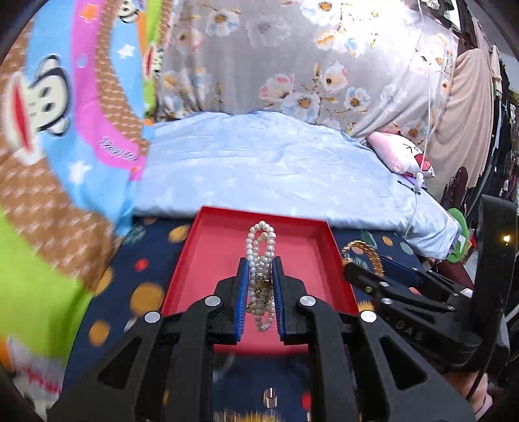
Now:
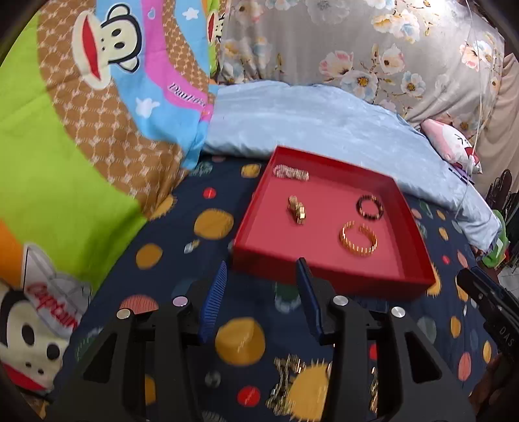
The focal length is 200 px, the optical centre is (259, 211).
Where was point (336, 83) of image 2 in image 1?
[276, 108]
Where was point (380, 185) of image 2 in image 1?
[312, 230]
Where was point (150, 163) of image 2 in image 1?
[86, 239]
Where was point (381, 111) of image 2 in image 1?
[324, 131]
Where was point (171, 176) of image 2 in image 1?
[106, 250]
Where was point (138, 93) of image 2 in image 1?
[69, 159]
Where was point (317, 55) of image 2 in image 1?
[257, 81]
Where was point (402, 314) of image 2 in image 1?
on the gripper
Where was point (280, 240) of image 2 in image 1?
hidden
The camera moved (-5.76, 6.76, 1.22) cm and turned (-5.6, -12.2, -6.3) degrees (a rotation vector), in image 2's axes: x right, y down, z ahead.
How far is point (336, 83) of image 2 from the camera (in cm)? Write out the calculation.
Match in image 1: (276, 108)
Lens distortion: too large to triangulate
Depth by eye ≈ 88.6 cm
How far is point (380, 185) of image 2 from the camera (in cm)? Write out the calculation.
Match in image 1: (312, 230)
Lens distortion: too large to triangulate
Depth by eye ≈ 34.3 cm
